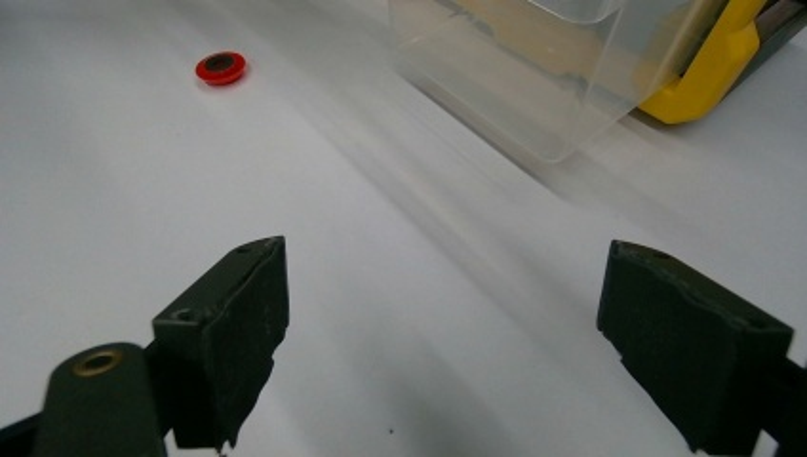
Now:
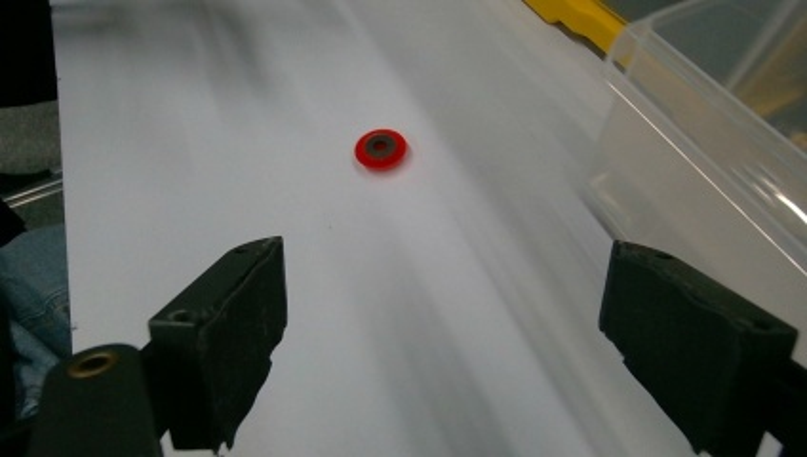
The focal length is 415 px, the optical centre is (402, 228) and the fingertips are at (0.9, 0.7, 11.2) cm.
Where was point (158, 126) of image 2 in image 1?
out of view
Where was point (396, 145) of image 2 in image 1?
[236, 63]
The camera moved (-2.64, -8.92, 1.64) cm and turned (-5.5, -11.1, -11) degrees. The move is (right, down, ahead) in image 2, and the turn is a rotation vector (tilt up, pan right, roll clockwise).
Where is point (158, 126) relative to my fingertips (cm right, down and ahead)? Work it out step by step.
Same point in image 1: out of view, so can't triangulate
Estimated depth ≈ 26.9 cm
Right of the camera ≈ -16.0 cm
Down from the camera ≈ -6.7 cm
Offset = (right, down, depth) − fingertips = (-16.0, -6.7, 26.9) − (0.9, 0.7, 11.2) = (-16.9, -7.4, 15.7) cm
Is that point where the fingertips would close? no
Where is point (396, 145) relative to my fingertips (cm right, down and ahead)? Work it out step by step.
Same point in image 1: (236, 63)
Lens distortion: small
With the camera's turn undone = (236, 63) rotated by (5.5, 11.1, 11) degrees = (355, 3)
Shift in y = 3 − 145 = -142 px
Pixels from centre = 3 − 228 = -225 px
Depth = (focal length × move down − pixels from centre × move ahead) ÷ shift = (415 × (-8.92) − (-225) × 1.64) ÷ (-142) = (-3701.8 − (-369)) ÷ (-142) = -3332.8 ÷ (-142) = 23.5 cm
Right of the camera = (x − centre x) × depth ÷ focal length = (396 − 402) × 23.5 ÷ 415 = -0.3 cm
Down from the camera = (y − centre y) × depth ÷ focal length = (145 − 228) × 23.5 ÷ 415 = -4.7 cm
Offset = (right, down, depth) − fingertips = (-0.3, -4.7, 23.5) − (0.9, 0.7, 11.2) = (-1.2, -5.4, 12.3) cm
Is that point where the fingertips would close? no
